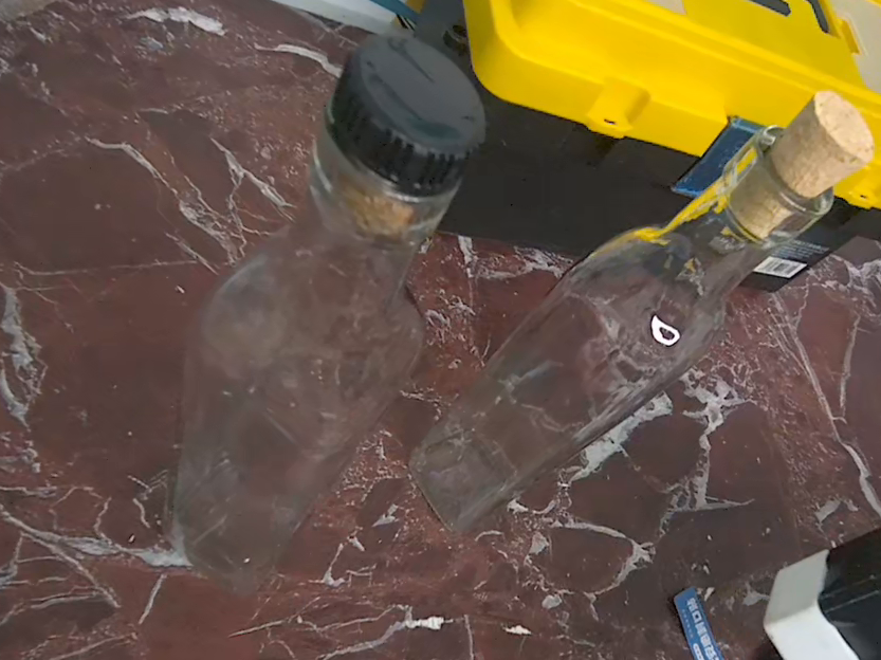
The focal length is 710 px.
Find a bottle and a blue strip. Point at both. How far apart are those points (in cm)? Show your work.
Bottle: at (308, 337), depth ~ 17.7 cm
Blue strip: at (702, 646), depth ~ 44.4 cm
Difference across the image ~ 23.4 cm
Depth difference = 44.4 - 17.7 = 26.7 cm
Distance = sqrt(difference across the image**2 + depth difference**2) = sqrt(23.4**2 + 26.7**2) = 35.5 cm
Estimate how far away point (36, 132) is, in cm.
38.2
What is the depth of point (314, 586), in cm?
35.5
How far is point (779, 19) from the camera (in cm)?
42.8
